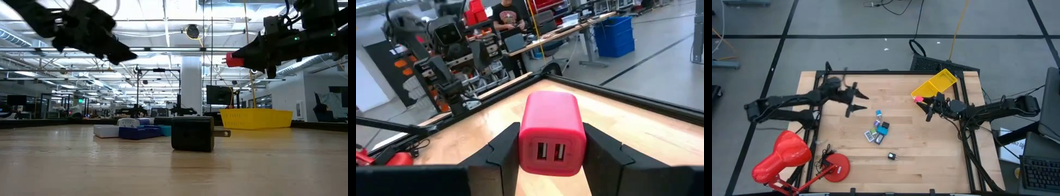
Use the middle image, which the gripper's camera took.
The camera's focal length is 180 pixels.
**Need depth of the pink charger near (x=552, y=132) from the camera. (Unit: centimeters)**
I'd say 8.0 centimeters.

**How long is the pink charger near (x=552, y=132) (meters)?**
close to 0.048 meters

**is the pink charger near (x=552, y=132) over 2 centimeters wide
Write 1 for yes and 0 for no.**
1

